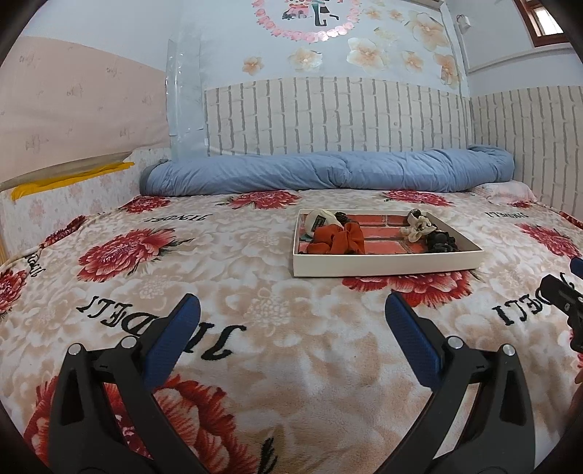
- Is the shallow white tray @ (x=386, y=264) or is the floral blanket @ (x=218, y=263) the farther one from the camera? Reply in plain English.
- Comparing the floral blanket @ (x=218, y=263) and the shallow white tray @ (x=386, y=264), the more distant object is the floral blanket.
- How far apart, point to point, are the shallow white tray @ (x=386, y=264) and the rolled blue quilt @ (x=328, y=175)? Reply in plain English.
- The distance of the shallow white tray @ (x=386, y=264) from the rolled blue quilt @ (x=328, y=175) is about 26.2 in.
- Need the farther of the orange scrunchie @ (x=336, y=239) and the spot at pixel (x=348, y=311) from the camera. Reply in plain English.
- Between the orange scrunchie @ (x=336, y=239) and the spot at pixel (x=348, y=311), the one lying at greater depth is the orange scrunchie @ (x=336, y=239).
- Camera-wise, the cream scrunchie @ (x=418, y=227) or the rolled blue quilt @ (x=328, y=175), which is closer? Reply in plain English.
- Checking the cream scrunchie @ (x=418, y=227) against the rolled blue quilt @ (x=328, y=175), the one with less depth is the cream scrunchie.
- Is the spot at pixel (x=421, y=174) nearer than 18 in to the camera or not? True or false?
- False
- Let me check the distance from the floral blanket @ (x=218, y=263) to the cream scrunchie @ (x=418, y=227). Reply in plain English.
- Straight-line distance, the floral blanket @ (x=218, y=263) to the cream scrunchie @ (x=418, y=227): 15.5 in.
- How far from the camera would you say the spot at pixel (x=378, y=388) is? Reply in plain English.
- Looking through the camera, the spot at pixel (x=378, y=388) is about 5.7 in away.
